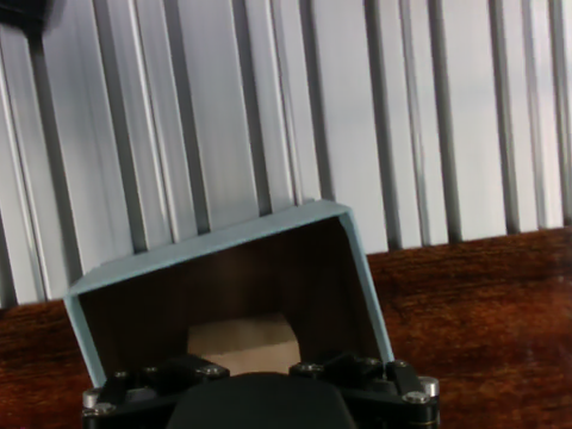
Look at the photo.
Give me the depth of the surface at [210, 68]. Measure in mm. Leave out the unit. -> 326
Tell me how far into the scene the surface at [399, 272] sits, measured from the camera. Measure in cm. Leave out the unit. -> 35.4
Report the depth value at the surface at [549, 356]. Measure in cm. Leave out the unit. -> 37.5
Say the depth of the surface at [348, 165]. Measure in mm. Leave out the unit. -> 344
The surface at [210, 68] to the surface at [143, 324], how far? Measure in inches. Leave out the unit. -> 6.4
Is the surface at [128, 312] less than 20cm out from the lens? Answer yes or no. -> no
